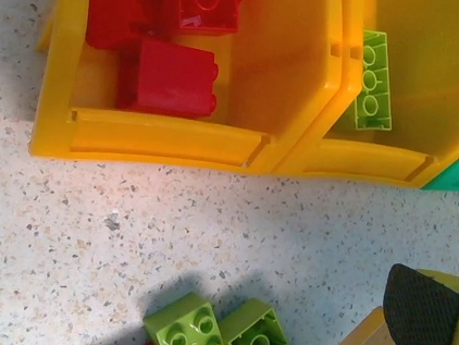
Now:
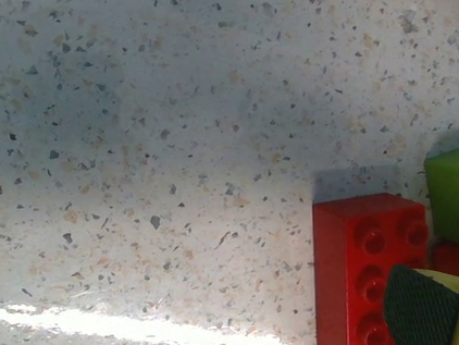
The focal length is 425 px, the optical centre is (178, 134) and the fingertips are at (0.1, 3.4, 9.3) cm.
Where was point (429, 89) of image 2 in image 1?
[139, 265]
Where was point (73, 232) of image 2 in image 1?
out of view
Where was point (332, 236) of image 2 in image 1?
out of view
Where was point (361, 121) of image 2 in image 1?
[86, 303]
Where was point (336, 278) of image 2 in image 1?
out of view
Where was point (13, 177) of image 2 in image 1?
out of view
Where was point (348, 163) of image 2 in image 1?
[81, 337]
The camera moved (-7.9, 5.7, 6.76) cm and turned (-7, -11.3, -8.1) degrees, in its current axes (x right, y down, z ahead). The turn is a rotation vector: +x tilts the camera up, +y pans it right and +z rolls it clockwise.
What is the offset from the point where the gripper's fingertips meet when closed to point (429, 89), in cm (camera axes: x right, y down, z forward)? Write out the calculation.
Same point in image 1: (139, 265)
Lens distortion: small
Corrected for the turn = (139, 265) rotated by (7, 11.3, 8.1) degrees = (209, 209)
Parallax in x = 209 - 429 = -220 px
Pixels from centre = 209 - 178 = 31 px
Depth = (focal length × move right - pixels from centre × move ahead) / parallax = (425 × (-7.9) - 31 × 6.76) / (-220) = (-3357.5 - 209.56) / (-220) = -3567.06 / (-220) = 16.2 cm
Right of the camera = (x - centre x) × depth / focal length = (429 - 178) × 16.2 / 425 = 9.6 cm
Down from the camera = (y - centre y) × depth / focal length = (89 - 134) × 16.2 / 425 = -1.7 cm
From the fingertips = (right, down, depth) - fingertips = (9.6, -1.7, 16.2) - (0.1, 3.4, 9.3) = (9.5, -5.1, 6.9) cm
Between the fingers? no
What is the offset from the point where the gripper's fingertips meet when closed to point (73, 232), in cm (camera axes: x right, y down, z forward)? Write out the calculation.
Same point in image 1: out of view, so can't triangulate
Depth by eye ≈ 13.2 cm
Right of the camera = (x - centre x) × depth / focal length = (73 - 178) × 13.2 / 425 = -3.3 cm
Down from the camera = (y - centre y) × depth / focal length = (232 - 134) × 13.2 / 425 = 3.0 cm
From the fingertips = (right, down, depth) - fingertips = (-3.3, 3.0, 13.2) - (0.1, 3.4, 9.3) = (-3.4, -0.4, 3.9) cm
Between the fingers? no
